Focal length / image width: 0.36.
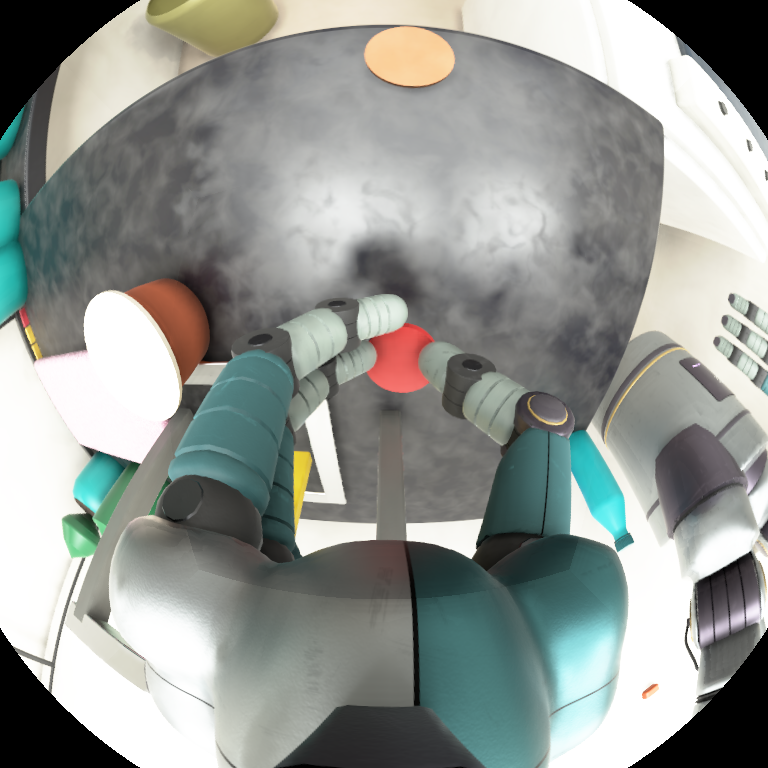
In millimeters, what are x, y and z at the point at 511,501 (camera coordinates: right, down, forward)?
(47, 43, 88)

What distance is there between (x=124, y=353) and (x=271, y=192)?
0.777 ft

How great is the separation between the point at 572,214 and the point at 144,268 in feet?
1.820

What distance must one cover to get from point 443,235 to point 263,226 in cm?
19.4

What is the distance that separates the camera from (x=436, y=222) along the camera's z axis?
0.246m

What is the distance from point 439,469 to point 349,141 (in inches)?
19.86

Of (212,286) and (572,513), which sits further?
(572,513)

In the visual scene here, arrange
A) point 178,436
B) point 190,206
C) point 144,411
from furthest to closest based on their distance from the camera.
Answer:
1. point 178,436
2. point 144,411
3. point 190,206

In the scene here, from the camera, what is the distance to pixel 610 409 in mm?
484

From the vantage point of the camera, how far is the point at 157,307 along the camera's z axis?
0.213 meters

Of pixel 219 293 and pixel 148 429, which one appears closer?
pixel 219 293

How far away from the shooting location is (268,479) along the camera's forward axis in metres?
0.071

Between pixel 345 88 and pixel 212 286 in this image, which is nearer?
pixel 345 88

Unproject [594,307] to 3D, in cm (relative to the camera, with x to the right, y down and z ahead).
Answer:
(28.8, -10.5, 28.8)

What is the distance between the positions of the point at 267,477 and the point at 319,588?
0.046 m

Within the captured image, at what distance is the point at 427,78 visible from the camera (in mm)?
144

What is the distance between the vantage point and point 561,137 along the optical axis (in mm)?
168

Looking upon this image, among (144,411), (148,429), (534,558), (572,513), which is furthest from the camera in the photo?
(572,513)

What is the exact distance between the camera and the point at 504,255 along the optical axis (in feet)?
0.860

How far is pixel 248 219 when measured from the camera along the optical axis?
0.781 feet

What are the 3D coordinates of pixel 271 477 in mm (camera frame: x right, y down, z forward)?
(-34, 28, 75)

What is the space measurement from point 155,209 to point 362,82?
0.285 metres

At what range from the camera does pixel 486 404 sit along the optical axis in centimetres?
14.2
